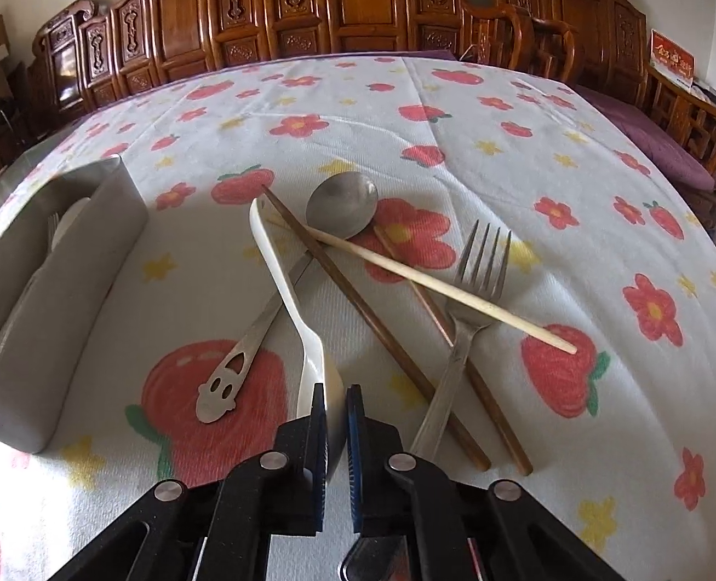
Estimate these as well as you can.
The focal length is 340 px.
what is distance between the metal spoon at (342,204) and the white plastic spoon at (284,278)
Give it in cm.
6.6 centimeters.

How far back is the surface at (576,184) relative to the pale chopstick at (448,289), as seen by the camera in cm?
7.9 centimeters.

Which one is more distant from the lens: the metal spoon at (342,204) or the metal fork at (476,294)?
The metal spoon.

